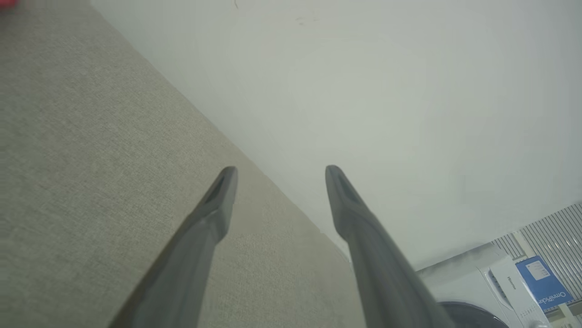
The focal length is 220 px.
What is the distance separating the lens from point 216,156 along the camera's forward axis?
14.30 inches

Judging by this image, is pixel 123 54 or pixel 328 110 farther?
pixel 328 110

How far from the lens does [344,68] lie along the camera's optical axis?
0.559 meters

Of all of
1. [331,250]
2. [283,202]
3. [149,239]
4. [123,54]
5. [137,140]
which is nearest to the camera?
[149,239]

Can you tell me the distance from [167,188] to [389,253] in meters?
0.242

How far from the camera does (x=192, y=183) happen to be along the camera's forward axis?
0.278 meters

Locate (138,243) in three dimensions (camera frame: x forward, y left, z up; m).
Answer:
(0.186, 0.128, -0.074)

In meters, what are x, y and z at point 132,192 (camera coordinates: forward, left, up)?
(0.206, 0.147, -0.033)

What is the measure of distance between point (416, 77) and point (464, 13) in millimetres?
175

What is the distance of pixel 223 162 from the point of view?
37.5cm

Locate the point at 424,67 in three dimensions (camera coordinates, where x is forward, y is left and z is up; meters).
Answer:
(0.576, -0.357, 0.235)

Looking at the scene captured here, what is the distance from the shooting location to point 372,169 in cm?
74.2

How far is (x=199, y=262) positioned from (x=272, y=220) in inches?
13.62

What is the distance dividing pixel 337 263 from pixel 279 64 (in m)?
0.524

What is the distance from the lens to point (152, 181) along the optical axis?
0.757 ft

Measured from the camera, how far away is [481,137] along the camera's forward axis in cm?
70.8

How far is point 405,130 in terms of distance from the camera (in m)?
0.671

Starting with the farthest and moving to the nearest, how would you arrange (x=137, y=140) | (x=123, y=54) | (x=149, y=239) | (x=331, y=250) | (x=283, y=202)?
1. (x=331, y=250)
2. (x=283, y=202)
3. (x=123, y=54)
4. (x=137, y=140)
5. (x=149, y=239)

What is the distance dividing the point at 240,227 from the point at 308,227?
26.6cm

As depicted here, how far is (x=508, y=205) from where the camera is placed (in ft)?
2.915

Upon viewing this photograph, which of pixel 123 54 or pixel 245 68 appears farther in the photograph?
pixel 245 68

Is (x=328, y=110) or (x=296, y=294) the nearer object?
(x=296, y=294)

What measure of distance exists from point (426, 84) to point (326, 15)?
1.097ft
